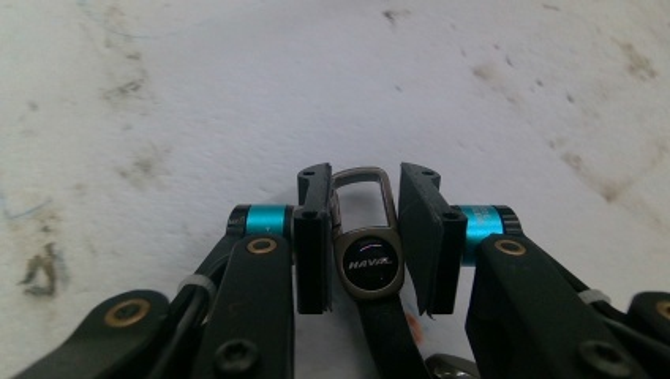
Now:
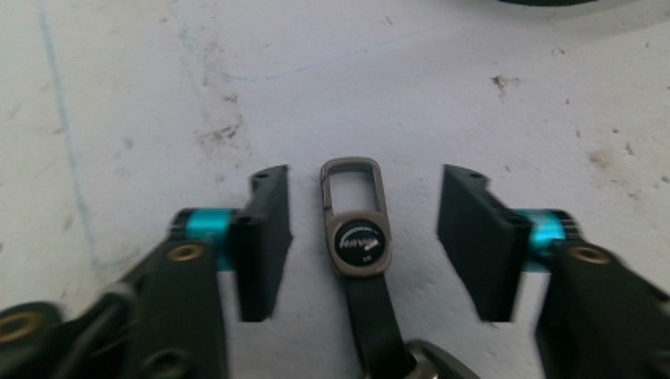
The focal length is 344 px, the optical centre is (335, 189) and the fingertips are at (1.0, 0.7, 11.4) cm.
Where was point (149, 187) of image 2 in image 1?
[57, 142]
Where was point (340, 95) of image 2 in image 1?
[240, 41]
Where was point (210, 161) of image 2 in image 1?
[116, 113]
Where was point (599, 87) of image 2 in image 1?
[481, 10]
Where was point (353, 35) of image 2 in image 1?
out of view
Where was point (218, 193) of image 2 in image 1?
[126, 140]
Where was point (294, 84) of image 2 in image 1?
[195, 36]
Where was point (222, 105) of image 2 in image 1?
[125, 62]
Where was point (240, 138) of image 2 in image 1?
[145, 90]
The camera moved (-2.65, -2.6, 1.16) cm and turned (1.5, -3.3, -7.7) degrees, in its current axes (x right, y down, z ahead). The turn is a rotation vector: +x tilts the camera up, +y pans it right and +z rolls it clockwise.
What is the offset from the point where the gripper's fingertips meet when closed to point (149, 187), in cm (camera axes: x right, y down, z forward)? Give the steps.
In image 1: (57, 142)
Lens distortion: small
Corrected for the turn = (57, 142) rotated by (-1.5, 3.3, 7.7) degrees = (97, 119)
Parallax in y = 119 - 187 = -68 px
Pixels from centre = 119 - 189 = -70 px
Depth = (focal length * move down - pixels from centre * move ahead) / parallax = (344 * (-2.6) - (-70) * 1.16) / (-68) = (-894.4 - (-81.2)) / (-68) = -813.2 / (-68) = 12.0 cm
Right of the camera = (x - centre x) * depth / focal length = (149 - 335) * 12.0 / 344 = -6.5 cm
Down from the camera = (y - centre y) * depth / focal length = (187 - 189) * 12.0 / 344 = -0.1 cm
From the fingertips = (right, down, depth) - fingertips = (-6.5, -0.1, 12.0) - (1.0, 0.7, 11.4) = (-7.5, -0.8, 0.6) cm
Would the fingertips close on that exact spot? no
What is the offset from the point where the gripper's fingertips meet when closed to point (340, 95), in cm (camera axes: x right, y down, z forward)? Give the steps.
In image 1: (240, 41)
Lens distortion: small
Corrected for the turn = (240, 41) rotated by (-1.5, 3.3, 7.7) degrees = (281, 44)
Parallax in x = 281 - 340 = -59 px
Pixels from centre = 281 - 335 = -54 px
Depth = (focal length * move right - pixels from centre * move ahead) / parallax = (344 * (-2.65) - (-54) * 1.16) / (-59) = (-911.6 - (-62.64)) / (-59) = -848.96 / (-59) = 14.4 cm
Right of the camera = (x - centre x) * depth / focal length = (340 - 335) * 14.4 / 344 = 0.2 cm
Down from the camera = (y - centre y) * depth / focal length = (95 - 189) * 14.4 / 344 = -3.9 cm
From the fingertips = (right, down, depth) - fingertips = (0.2, -3.9, 14.4) - (1.0, 0.7, 11.4) = (-0.8, -4.6, 3.0) cm
Would the fingertips close on that exact spot? no
